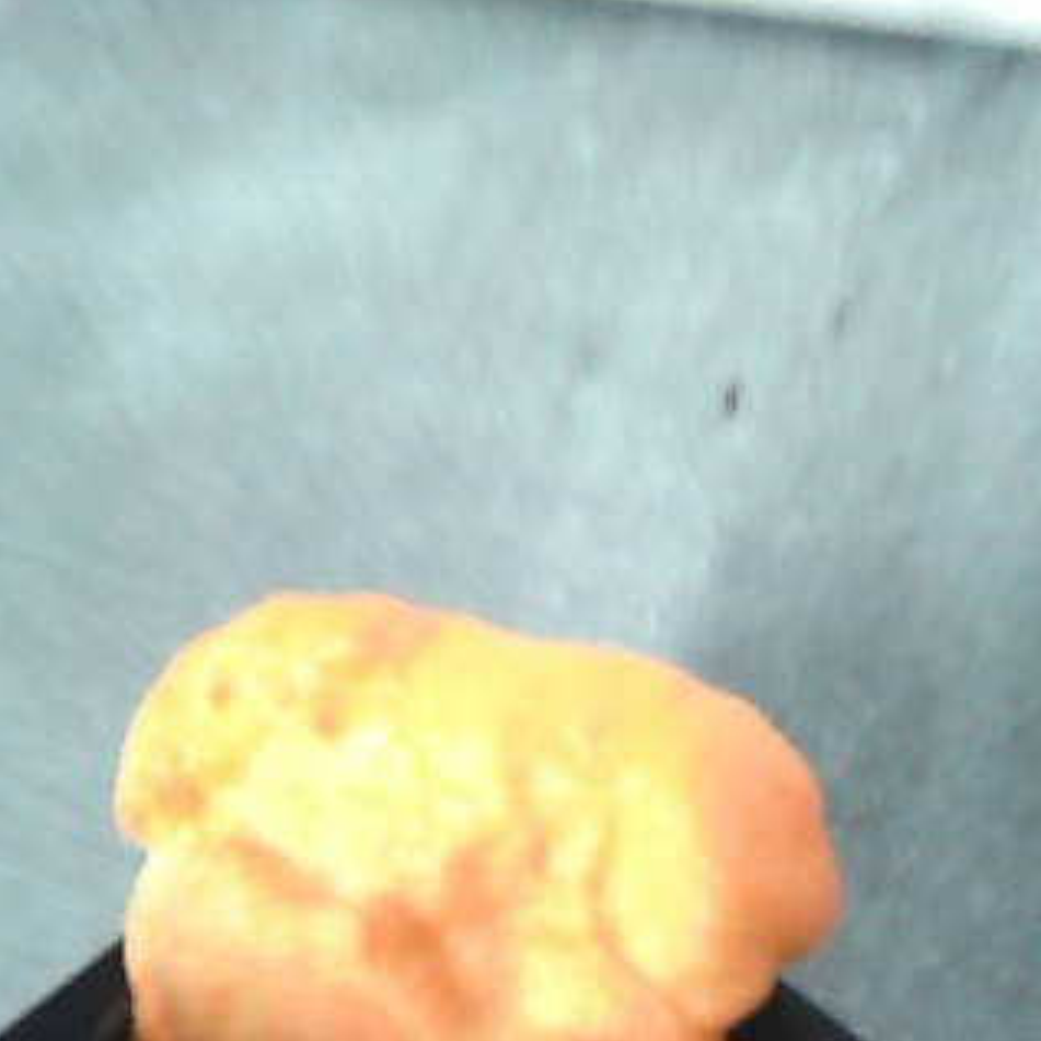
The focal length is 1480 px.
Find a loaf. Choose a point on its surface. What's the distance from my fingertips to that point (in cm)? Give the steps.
Where the fingertips would meet: at (425, 971), depth ≈ 12.3 cm
Loaf: at (471, 983), depth ≈ 9.4 cm
Forward = object depth - fingertip depth = 9.4 - 12.3 = -2.9 cm
Right of the fingertips ≈ 0.3 cm
Down from the fingertips ≈ -0.6 cm
Total distance = √(forward² + right² + down²) = √((-2.9)² + 0.3² + (-0.6)²) = 3.0 cm
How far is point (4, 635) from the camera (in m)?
0.252
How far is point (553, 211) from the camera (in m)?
0.256
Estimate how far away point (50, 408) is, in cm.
26.4
